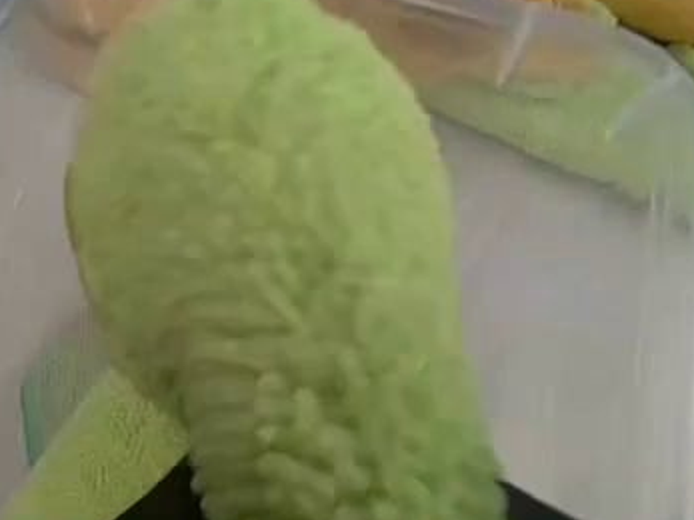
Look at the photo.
[INFO] closest between the light green towel at (279, 299) and the surface at (547, 215): the light green towel at (279, 299)
[INFO] the surface at (507, 363) depth estimate: 0.297 metres
[INFO] the surface at (403, 449) camera depth: 0.066 metres
[INFO] excess range of the surface at (541, 411) relative to the surface at (15, 421): 0.041 metres
[INFO] distance between the light green towel at (279, 299) and the surface at (403, 449): 0.021 metres
[INFO] the surface at (531, 119) depth value: 0.347 metres
